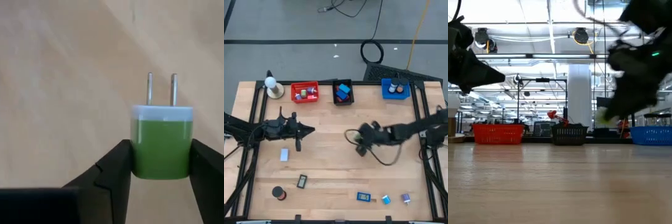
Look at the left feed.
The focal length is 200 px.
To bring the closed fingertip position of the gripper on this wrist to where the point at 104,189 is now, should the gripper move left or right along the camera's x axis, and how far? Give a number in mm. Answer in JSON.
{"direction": "left", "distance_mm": 27}

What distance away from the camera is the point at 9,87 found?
22.9 cm

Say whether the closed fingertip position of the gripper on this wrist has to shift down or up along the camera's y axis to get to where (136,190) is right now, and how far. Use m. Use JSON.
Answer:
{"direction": "down", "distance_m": 0.042}

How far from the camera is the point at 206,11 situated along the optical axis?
0.201m

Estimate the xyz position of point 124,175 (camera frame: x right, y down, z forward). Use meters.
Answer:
(0.005, 0.025, 0.080)

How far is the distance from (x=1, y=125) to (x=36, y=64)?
0.073 meters

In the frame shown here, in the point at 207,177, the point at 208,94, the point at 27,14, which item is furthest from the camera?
the point at 27,14

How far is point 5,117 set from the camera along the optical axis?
216 mm

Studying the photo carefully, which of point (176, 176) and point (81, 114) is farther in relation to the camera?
point (81, 114)

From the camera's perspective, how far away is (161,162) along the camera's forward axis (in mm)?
90

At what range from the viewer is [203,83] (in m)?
0.174

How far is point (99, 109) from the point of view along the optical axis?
19.2cm

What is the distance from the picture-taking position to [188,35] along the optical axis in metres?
0.196

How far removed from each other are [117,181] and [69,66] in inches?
6.84

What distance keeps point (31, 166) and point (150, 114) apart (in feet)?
0.461

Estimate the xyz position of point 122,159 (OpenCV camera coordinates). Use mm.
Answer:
(4, 19, 79)

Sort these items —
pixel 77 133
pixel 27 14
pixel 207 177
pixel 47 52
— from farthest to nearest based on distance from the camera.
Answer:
pixel 27 14 > pixel 47 52 > pixel 77 133 > pixel 207 177

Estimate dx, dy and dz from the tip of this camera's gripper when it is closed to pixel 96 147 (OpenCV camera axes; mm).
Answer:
(-38, 12, 72)

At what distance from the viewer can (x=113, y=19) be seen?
8.98 inches

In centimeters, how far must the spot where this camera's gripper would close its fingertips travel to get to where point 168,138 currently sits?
1.9

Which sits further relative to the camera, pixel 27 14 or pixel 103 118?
pixel 27 14

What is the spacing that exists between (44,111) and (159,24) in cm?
14.8

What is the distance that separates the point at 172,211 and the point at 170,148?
82 millimetres

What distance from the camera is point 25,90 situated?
222 mm

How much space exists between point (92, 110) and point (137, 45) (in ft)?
0.268

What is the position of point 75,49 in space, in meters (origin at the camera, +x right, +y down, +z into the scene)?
(-0.038, -0.069, 0.226)

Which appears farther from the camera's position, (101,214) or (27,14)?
(27,14)
